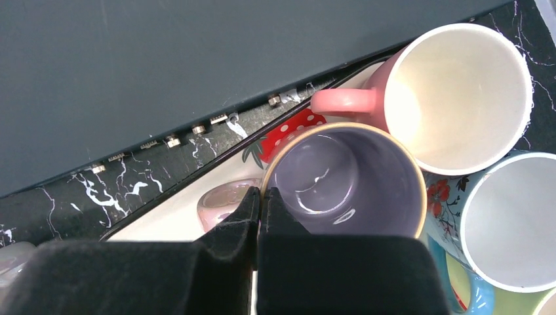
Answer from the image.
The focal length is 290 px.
<question>To stop the pink mug at (x=444, y=96) from being pushed sideways into the purple mug at (x=344, y=174), which side of the pink mug at (x=444, y=96) should a stopper go on, right or left, as the camera sees it?</question>
<answer>left</answer>
<question>Which direction should the purple mug at (x=344, y=174) be nudged, left or right, to bring it sideways toward the handle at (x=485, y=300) in the picture?</question>
<answer>right</answer>
<question>If this image were a map with north pointing down, which of the blue-handled mug at (x=491, y=207) or the handle would lie further north?</question>
<answer>the handle</answer>
<question>If the image were displayed upside down on a monitor, which of the handle or the purple mug at (x=344, y=174) would a viewer see further down the screen?</question>
<answer>the purple mug</answer>
<question>If something struck the handle on its left as seen in the photo, would the handle move toward the middle or the edge of the frame?</question>
<answer>the edge</answer>
